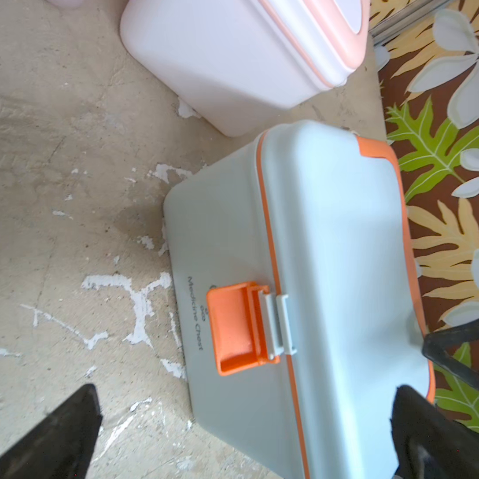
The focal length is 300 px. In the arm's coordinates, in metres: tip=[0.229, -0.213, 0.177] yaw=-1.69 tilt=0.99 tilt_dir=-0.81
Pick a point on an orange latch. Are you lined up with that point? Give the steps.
Orange latch: pixel (241, 351)
Going straight down, the gripper lands at: (83, 352)
Gap right in the image ~ 0.054 m
Gap up in the image ~ 0.004 m
Image right, in the arm's axes = (cos(yaw), sin(yaw)) = (cos(-1.69), sin(-1.69)) = (-0.119, -0.993)
Image up, in the arm's axes = (-sin(yaw), cos(yaw)) = (0.993, -0.119)
Move = gap right * image right + gap up * image up = 0.054 * (-0.119, -0.993) + 0.004 * (0.993, -0.119) = (-0.002, -0.054) m
Target = tip + move = (0.229, -0.213) + (-0.002, -0.054) = (0.227, -0.267) m
Length of the move = sqrt((-0.002)**2 + (-0.054)**2) = 0.054 m
Lined up (within 0.02 m)? 0.054 >= 0.02, so no
